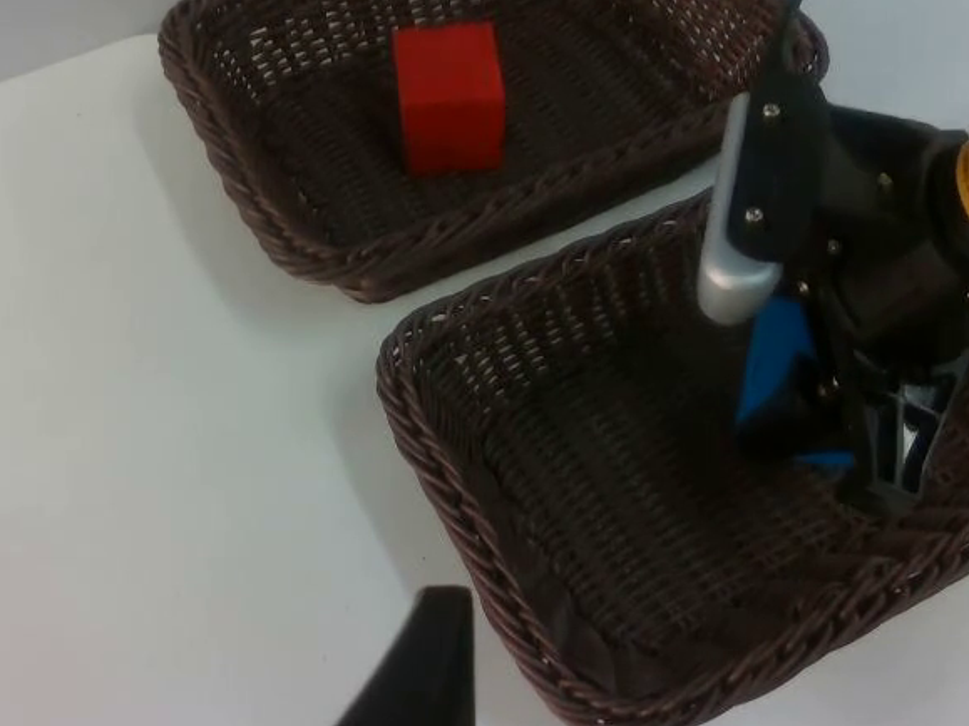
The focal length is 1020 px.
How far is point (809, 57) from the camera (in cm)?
49.7
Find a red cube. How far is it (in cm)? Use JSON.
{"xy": [451, 87], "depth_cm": 48.4}
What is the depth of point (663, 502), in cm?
44.1
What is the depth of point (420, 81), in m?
0.486
